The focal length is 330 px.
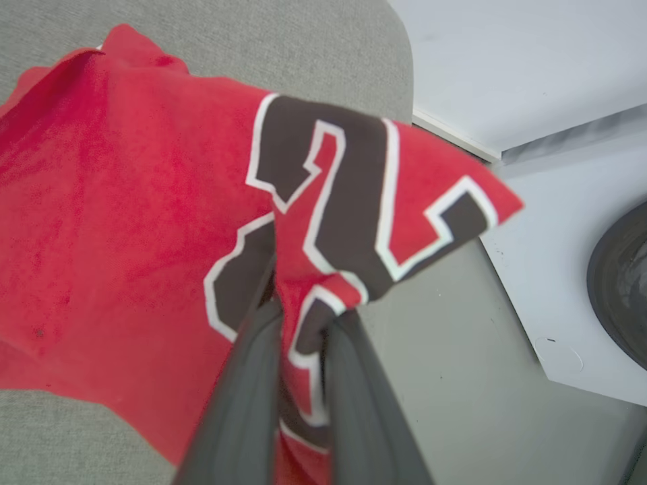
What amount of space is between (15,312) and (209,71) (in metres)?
0.172

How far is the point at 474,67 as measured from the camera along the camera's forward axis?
0.551 metres

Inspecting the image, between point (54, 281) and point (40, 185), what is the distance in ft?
0.154

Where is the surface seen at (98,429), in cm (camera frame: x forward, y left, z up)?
(16.4, 12.0, -10.1)

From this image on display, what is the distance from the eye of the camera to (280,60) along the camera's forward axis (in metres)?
0.233

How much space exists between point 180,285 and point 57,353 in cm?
6.6

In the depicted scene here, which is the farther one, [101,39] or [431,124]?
[431,124]

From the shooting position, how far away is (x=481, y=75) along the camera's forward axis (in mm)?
565

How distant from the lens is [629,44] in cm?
46.1

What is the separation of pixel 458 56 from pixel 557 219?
1.306ft

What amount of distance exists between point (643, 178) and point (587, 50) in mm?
239

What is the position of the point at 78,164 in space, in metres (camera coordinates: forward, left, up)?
(0.150, 0.120, 0.038)

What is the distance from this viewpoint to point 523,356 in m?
0.891

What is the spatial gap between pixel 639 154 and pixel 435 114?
338mm

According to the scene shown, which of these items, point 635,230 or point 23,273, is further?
point 635,230

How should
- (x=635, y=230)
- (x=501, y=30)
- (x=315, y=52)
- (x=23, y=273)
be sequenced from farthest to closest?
(x=635, y=230) → (x=501, y=30) → (x=315, y=52) → (x=23, y=273)

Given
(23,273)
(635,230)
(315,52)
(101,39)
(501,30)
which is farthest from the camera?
(635,230)

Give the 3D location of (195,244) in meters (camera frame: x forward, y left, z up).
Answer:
(0.151, 0.061, -0.001)

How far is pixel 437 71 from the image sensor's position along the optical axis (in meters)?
0.569

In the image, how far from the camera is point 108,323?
0.146 metres

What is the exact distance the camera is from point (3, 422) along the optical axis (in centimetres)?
14.3

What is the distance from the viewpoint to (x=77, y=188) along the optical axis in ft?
0.490

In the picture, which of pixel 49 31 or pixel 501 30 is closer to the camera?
pixel 49 31
